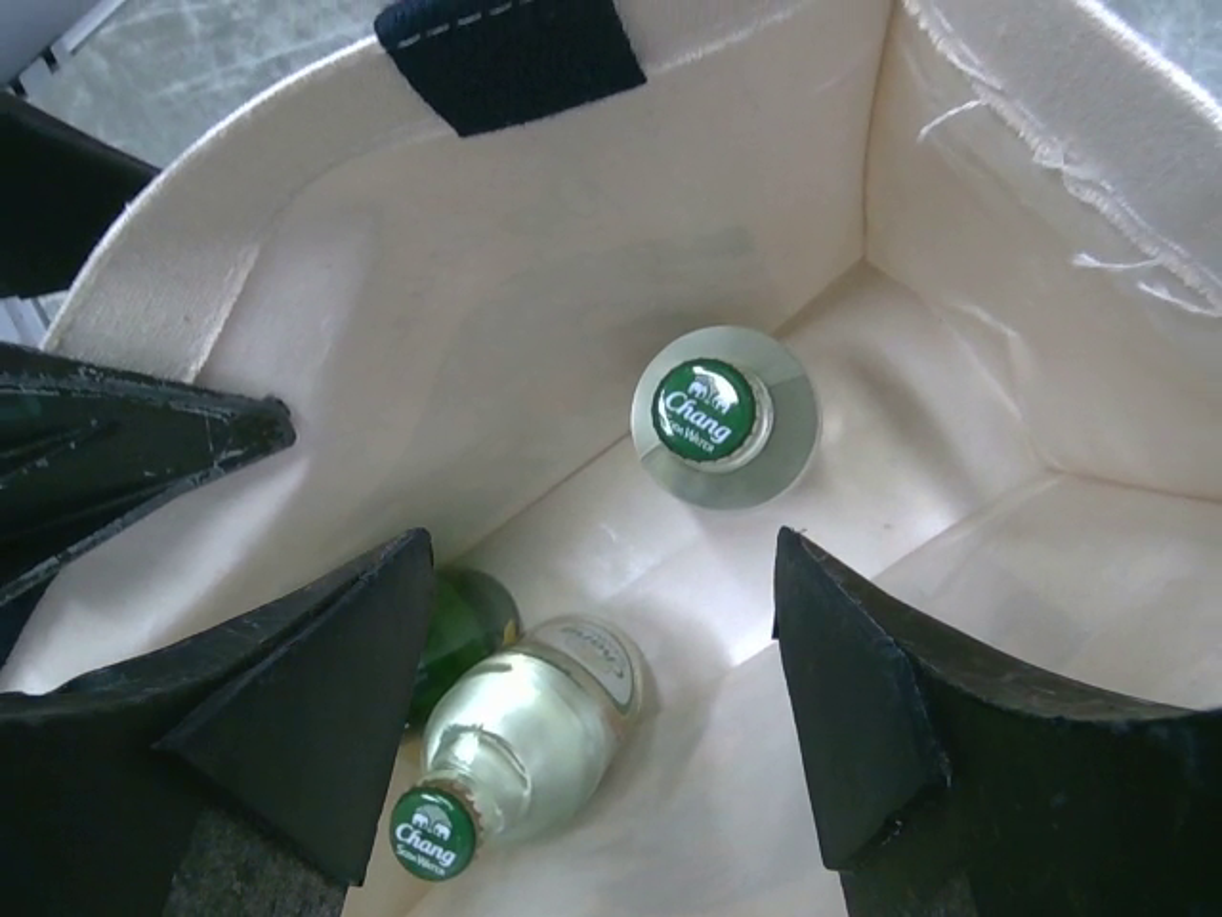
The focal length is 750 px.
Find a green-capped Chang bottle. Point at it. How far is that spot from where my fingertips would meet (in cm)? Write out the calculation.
Where the fingertips would meet: at (598, 547), depth ≈ 14.9 cm
Green-capped Chang bottle: at (722, 402), depth ≈ 19.4 cm
Ahead = object depth - fingertip depth = 19.4 - 14.9 = 4.5 cm
Right of the fingertips ≈ 3.0 cm
Down from the fingertips ≈ -3.2 cm
Distance = sqrt(ahead^2 + right^2 + down^2) = sqrt(4.5^2 + 3.0^2 + (-3.2)^2) = 6.3 cm
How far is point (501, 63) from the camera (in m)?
0.13
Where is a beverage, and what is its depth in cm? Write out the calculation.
Location: (524, 736)
Edges: (453, 688), (576, 811)
Size in pixels = sqrt((576 - 453)^2 + (811 - 688)^2) = 174 px
True size ≈ 6.2 cm
Distance = focal length * true size / size in pixels = 750 * 6.2 / 174 = 26.7 cm
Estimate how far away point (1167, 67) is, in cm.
9.4
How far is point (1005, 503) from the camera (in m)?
0.32
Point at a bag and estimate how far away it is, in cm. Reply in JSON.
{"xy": [995, 348], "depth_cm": 30.1}
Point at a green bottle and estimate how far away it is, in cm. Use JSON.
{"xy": [478, 621], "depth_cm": 34.0}
